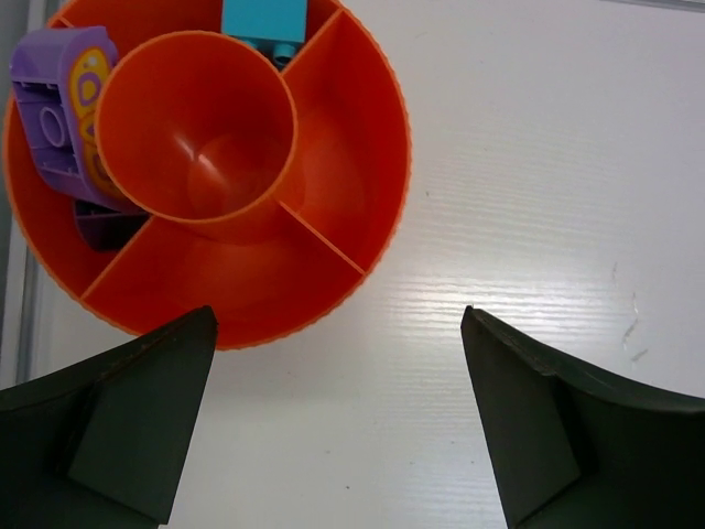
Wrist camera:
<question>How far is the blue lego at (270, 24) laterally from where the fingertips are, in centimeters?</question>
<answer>left 2.6 centimeters</answer>
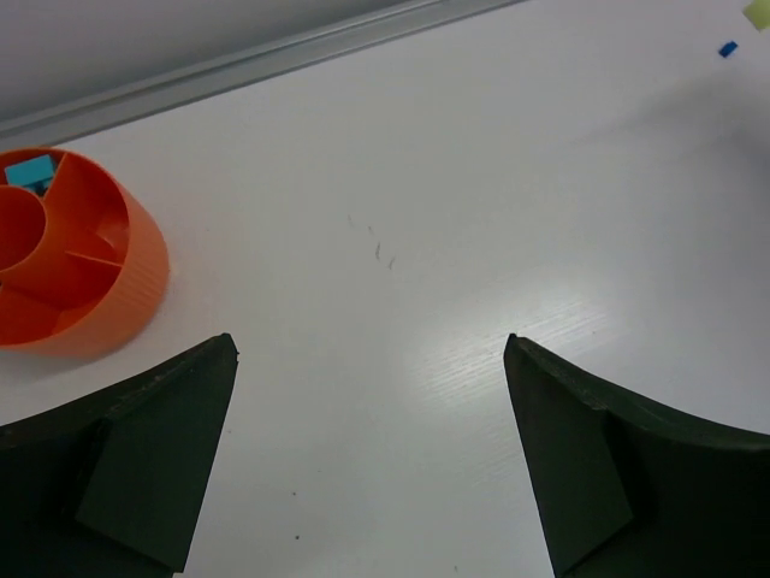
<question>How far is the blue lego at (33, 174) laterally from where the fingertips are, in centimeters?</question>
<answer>left 25.3 centimeters</answer>
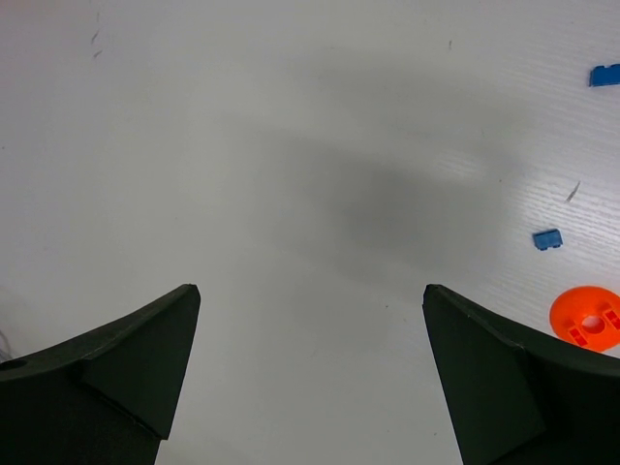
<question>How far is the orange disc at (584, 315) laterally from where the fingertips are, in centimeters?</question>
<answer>right 18.8 centimeters</answer>
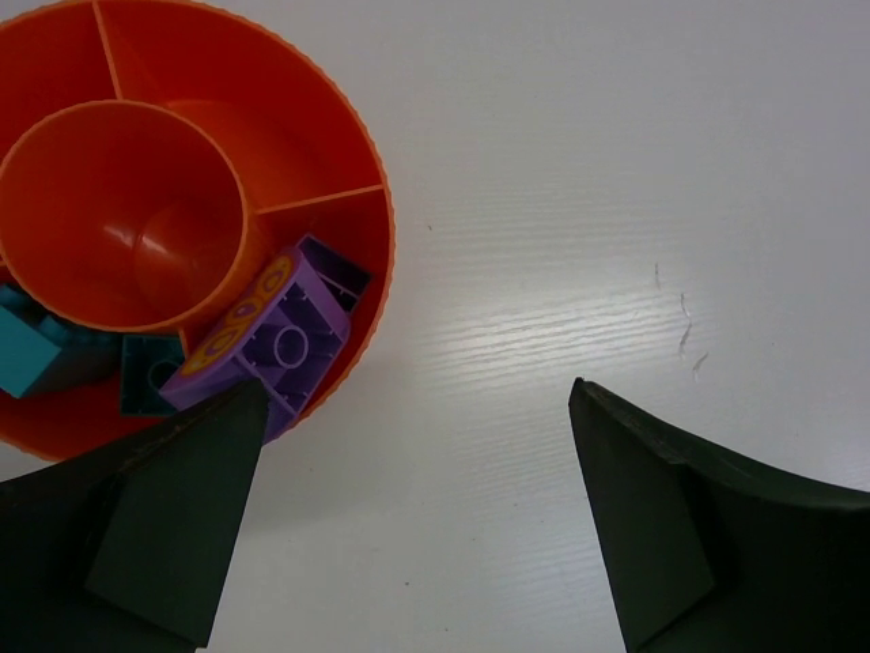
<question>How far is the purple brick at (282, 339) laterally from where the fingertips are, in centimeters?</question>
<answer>left 3.8 centimeters</answer>
